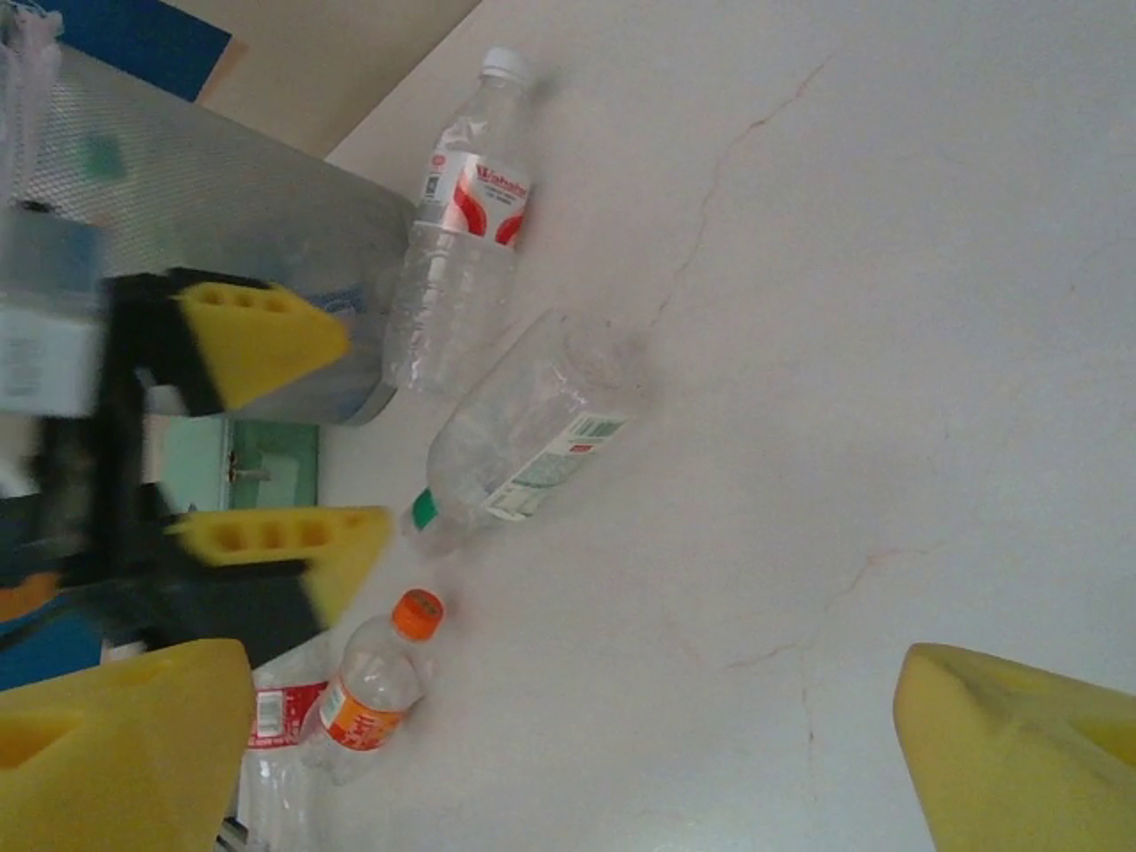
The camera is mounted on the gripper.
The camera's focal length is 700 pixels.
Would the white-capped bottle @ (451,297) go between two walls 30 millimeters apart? nope
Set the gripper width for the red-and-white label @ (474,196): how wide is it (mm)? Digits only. 65
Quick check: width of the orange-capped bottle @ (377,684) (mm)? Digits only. 54
